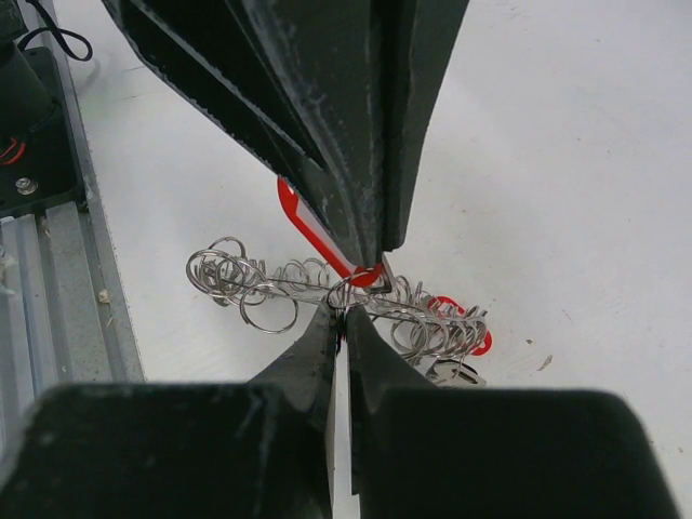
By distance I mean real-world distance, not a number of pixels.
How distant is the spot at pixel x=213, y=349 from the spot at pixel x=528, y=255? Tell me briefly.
Roughly 23.2 cm.
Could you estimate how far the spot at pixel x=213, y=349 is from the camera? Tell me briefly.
I'd estimate 26.7 cm.
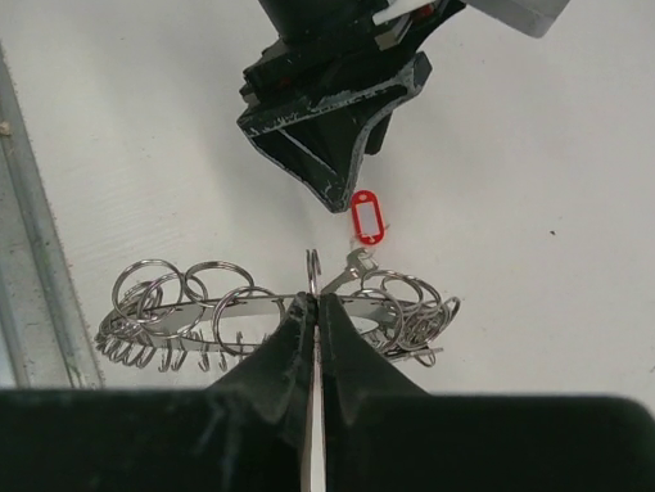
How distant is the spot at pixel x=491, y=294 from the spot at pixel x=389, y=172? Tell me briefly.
Roughly 13.2 cm.
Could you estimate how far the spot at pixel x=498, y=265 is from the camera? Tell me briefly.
I'd estimate 42.4 cm.
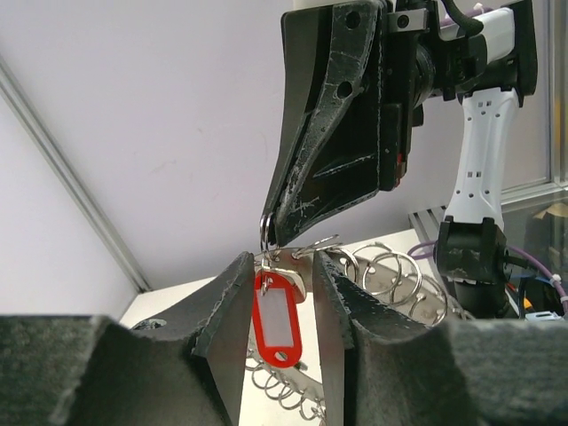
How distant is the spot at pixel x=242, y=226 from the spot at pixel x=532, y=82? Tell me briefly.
Roughly 60.0 cm.
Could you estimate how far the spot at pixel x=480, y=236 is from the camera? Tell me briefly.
I'd estimate 42.2 cm.
